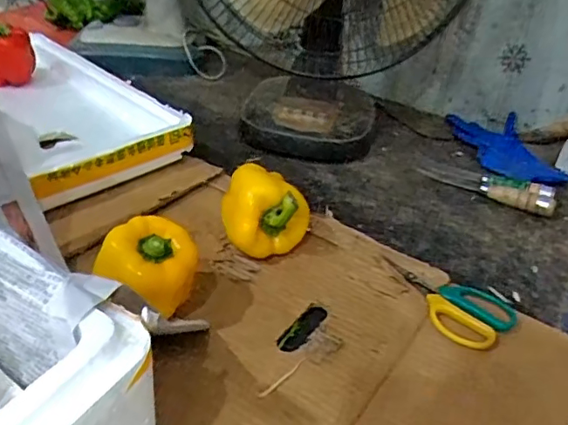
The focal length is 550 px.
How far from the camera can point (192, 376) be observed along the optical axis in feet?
1.534

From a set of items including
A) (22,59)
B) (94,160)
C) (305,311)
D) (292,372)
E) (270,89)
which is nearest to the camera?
(292,372)

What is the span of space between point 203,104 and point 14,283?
65.1cm

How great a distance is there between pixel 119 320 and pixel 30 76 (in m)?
0.692

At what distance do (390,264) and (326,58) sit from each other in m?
0.305

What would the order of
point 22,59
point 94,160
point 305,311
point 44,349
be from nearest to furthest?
point 44,349, point 305,311, point 94,160, point 22,59

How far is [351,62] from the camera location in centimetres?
68.3

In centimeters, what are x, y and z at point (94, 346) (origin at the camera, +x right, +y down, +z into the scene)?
(-9.0, 6.4, 26.6)

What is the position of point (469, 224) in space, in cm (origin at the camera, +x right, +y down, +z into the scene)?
(22.1, 1.4, 65.9)

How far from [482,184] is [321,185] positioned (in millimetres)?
206

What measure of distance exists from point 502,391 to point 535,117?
44.4cm

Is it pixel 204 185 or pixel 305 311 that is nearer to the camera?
pixel 305 311

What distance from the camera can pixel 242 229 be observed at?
0.573 metres

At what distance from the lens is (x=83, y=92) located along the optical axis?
0.815 meters

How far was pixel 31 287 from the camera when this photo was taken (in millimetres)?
287

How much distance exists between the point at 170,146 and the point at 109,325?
42.8cm

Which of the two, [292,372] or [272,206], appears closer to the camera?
[292,372]

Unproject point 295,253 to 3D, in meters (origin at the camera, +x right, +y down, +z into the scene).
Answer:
(0.012, 0.045, 0.601)

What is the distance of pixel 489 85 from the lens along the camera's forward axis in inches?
30.30

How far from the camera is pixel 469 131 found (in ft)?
2.624

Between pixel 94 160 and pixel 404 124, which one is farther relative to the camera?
pixel 404 124

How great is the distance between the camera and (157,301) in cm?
47.4

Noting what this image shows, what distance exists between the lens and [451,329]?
521 mm
